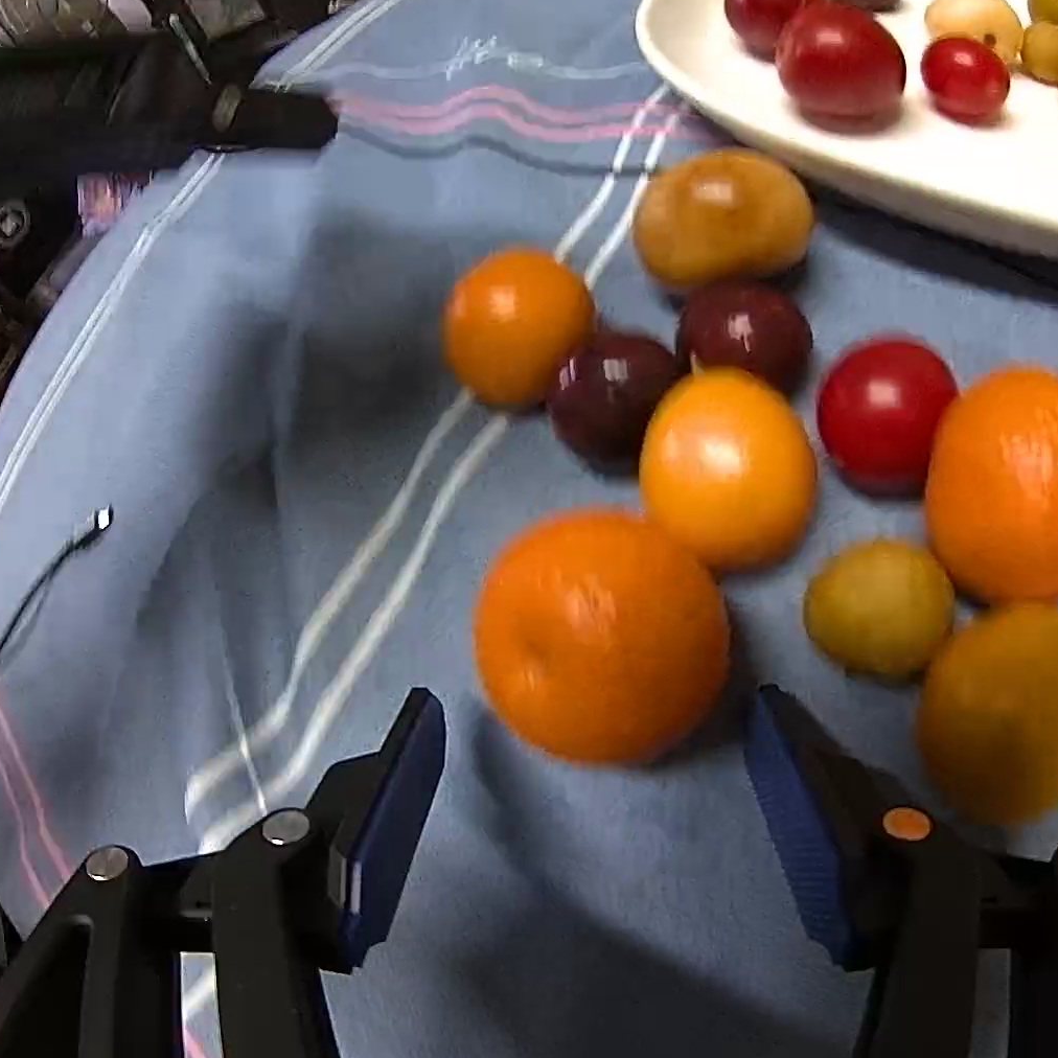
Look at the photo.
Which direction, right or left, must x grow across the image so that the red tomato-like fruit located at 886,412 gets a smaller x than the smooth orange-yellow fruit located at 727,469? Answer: left
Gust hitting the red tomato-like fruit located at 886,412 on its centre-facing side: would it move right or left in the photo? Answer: right
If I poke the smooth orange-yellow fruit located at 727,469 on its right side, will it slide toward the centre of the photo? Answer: yes
